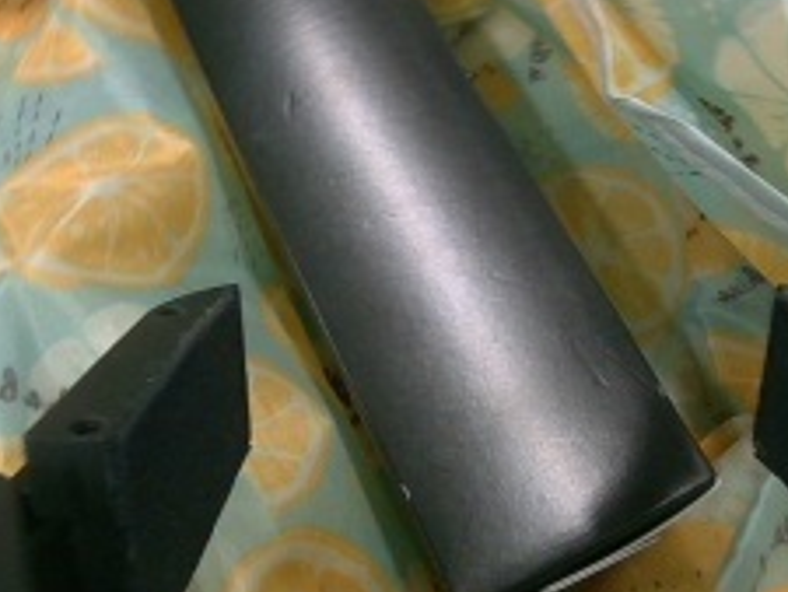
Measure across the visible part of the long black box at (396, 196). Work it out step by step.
True size ≈ 4.7 cm
Edges: (283, 255), (504, 141)
Size in the image = √((504 − 283)² + (255 − 141)²) = 249 px
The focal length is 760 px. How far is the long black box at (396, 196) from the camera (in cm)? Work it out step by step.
Depth = focal length × true size ÷ size in the image = 760 × 4.7 ÷ 249 = 14.3 cm
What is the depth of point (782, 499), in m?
0.13
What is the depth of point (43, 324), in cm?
13.0
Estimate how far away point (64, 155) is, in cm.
15.8
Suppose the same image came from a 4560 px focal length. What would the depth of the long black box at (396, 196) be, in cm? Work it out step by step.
Depth = focal length × true size ÷ size in the image = 4560 × 4.7 ÷ 249 = 86.1 cm
